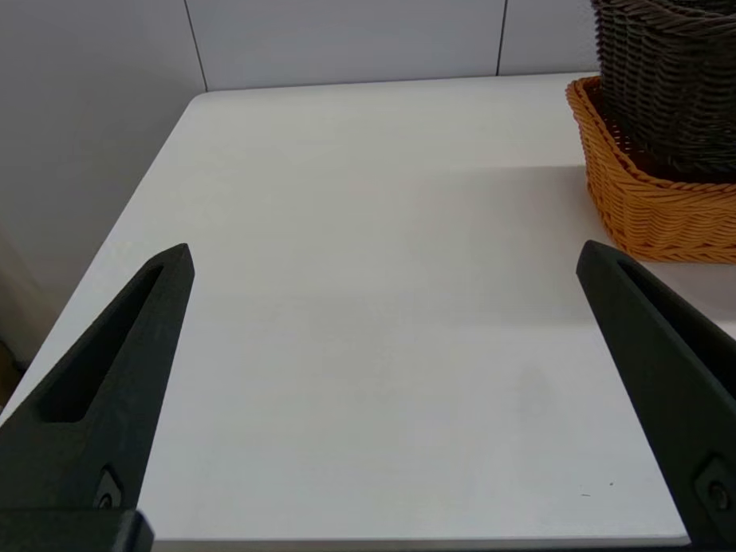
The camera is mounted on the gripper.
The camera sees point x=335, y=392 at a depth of 0.331 m.
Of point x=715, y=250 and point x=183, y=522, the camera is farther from point x=715, y=250.
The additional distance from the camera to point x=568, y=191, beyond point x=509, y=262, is 0.074 m.
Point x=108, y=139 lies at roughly 0.747 m from the camera.
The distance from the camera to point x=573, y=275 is 0.407 m.
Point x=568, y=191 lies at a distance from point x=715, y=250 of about 0.140 m.
